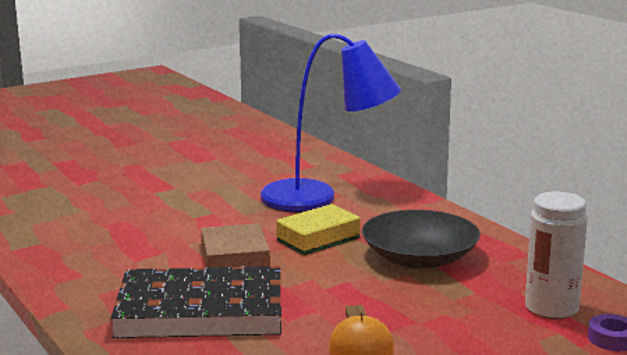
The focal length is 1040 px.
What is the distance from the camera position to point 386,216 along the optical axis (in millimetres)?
1522

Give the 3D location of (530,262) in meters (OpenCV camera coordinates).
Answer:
(0.268, 0.105, 1.290)

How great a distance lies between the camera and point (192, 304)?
1.28 metres

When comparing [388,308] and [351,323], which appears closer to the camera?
[351,323]

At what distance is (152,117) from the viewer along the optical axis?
6.983 ft

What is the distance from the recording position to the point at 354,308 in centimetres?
129.8

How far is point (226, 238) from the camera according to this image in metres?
1.48

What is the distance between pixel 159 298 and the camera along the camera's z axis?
1293 mm

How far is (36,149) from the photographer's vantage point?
193.6 centimetres

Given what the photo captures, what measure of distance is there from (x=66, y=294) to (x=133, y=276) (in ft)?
0.31

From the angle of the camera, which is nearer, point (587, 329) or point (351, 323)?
point (351, 323)

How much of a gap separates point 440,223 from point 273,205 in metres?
0.28

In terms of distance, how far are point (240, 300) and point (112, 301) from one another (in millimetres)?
180

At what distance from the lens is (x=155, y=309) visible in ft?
4.15

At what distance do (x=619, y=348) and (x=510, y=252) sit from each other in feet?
0.96

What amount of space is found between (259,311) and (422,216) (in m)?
0.37

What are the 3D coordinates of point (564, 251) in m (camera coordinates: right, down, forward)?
(0.303, 0.089, 1.255)

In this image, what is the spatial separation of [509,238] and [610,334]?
334 mm

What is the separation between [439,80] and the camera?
229.5 centimetres

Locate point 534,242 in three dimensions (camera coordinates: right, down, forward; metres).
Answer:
(0.270, 0.080, 1.274)
